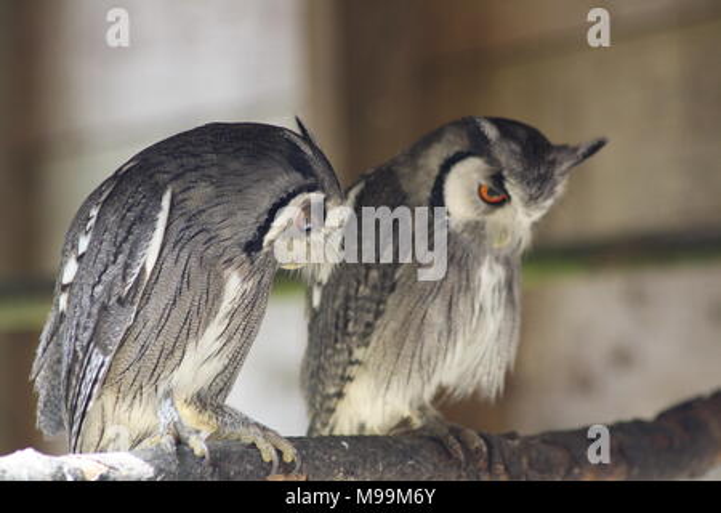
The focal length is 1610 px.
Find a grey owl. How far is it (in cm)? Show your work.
Position in the image: (449, 313)
Edge pixels: (343, 432), (526, 127)
Span in the image = √((526 − 343)² + (432 − 127)²) = 356 px
Real span ≈ 19.5 cm
Distance from the camera = focal length × real span / span in the image = 1610 × 19.5 / 356 = 88.2 cm
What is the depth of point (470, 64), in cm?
114.4
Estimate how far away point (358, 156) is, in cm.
117.2
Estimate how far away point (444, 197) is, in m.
0.826
